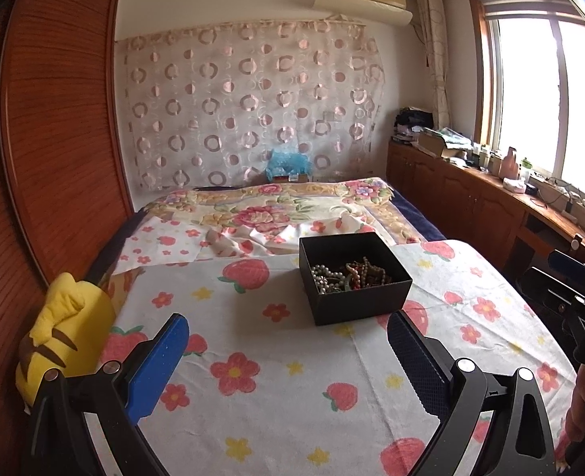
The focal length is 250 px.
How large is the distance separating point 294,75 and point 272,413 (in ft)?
7.021

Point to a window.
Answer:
(546,90)

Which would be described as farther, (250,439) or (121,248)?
(121,248)

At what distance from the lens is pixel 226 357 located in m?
0.255

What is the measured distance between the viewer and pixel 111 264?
0.706m

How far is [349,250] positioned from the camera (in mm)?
388

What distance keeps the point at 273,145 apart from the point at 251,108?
0.374 metres

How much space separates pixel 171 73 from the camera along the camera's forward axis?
4.958 feet

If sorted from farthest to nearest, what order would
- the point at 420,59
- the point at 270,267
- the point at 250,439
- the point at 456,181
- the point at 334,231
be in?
1. the point at 420,59
2. the point at 456,181
3. the point at 334,231
4. the point at 270,267
5. the point at 250,439

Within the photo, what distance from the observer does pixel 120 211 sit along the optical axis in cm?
103.4

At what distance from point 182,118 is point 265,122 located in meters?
0.699

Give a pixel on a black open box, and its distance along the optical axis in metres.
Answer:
[354, 282], 0.333 metres

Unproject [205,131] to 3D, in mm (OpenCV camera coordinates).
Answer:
(-711, -886, 1826)

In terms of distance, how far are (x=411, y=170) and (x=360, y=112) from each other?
26.12 inches

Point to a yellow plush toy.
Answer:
(63, 332)

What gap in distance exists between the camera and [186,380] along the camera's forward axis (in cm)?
22.3

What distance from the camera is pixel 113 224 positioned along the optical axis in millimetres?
954

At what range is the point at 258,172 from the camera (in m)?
2.109

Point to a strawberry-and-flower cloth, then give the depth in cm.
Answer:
(289, 374), 23.9 cm

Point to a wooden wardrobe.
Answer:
(55, 139)

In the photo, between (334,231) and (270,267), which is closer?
(270,267)

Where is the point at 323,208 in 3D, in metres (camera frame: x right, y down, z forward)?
(0.158, -0.152, 1.251)
